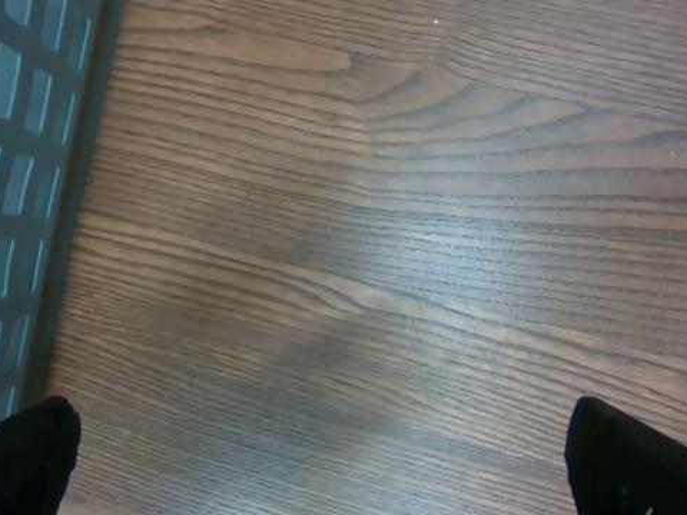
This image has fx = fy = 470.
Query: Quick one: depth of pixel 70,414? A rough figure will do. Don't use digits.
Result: nine centimetres
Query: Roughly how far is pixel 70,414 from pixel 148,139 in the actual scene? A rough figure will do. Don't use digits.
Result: twenty-one centimetres
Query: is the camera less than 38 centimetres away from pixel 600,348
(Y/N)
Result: Y
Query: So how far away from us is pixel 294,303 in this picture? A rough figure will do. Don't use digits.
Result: twenty-six centimetres
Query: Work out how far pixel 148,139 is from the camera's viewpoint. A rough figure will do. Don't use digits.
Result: twenty-six centimetres
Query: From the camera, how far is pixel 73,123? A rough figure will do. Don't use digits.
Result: twenty-two centimetres
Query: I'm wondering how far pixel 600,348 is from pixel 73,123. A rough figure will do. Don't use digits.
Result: thirty centimetres
